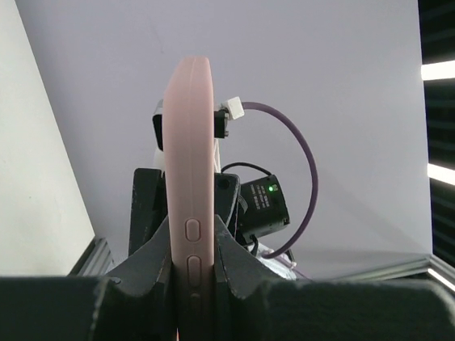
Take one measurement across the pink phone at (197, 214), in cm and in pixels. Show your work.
Physical span ~ 1.0 cm
Endpoints: (168, 214), (213, 214)
Span in pixels = 213 - 168 = 45 px
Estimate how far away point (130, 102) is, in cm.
80.0
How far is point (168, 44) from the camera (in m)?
0.77
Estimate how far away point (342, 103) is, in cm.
80.4
